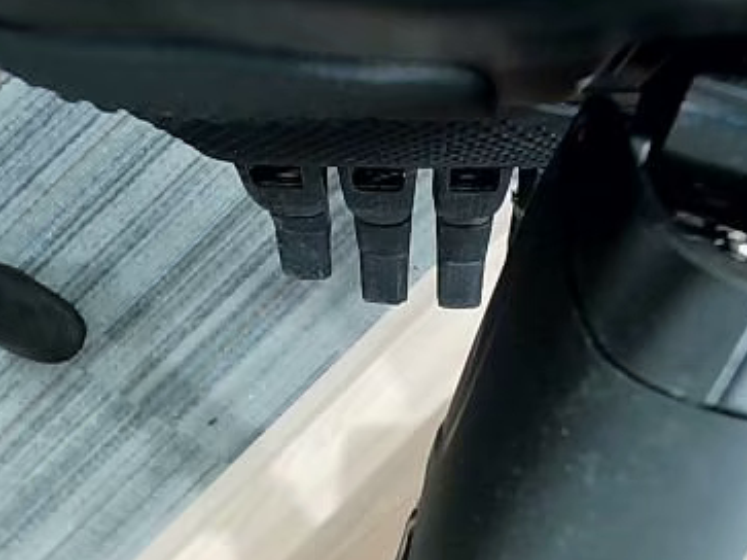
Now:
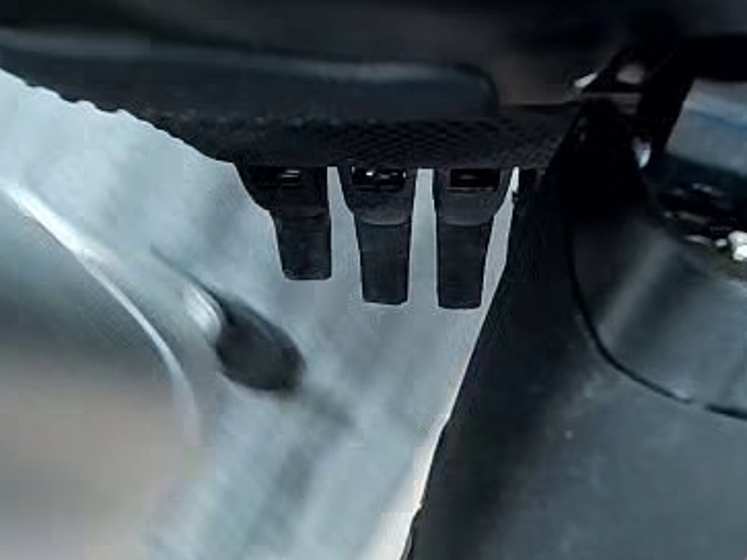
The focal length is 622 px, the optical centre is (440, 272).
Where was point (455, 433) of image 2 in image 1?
on the gripper
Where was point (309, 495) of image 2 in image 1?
[227, 366]
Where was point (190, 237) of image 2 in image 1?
hidden
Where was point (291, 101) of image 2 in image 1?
on the gripper
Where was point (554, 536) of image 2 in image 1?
on the gripper
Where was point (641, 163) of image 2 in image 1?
on the gripper
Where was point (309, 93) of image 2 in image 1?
on the gripper
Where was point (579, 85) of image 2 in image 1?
on the gripper
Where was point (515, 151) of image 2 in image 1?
on the gripper
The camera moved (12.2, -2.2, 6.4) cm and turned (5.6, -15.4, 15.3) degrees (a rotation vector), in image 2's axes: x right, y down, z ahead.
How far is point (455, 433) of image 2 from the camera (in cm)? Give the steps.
In image 1: it moves with the camera, so can't triangulate
Estimated depth: about 7.3 cm
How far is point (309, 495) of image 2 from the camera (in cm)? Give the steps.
In image 1: (227, 366)
Lens distortion: small
Corrected for the turn = (227, 366) rotated by (-5.6, 15.4, -15.3) degrees = (436, 453)
Disparity in x = 436 - 309 = 127 px
Pixels from centre = 436 - 440 = -4 px
Depth = (focal length * move right - pixels from centre * move ahead) / disparity = (622 * 12.2 - (-4) * 6.4) / 127 = (7588.4 - (-25.6)) / 127 = 7614 / 127 = 60.0 cm
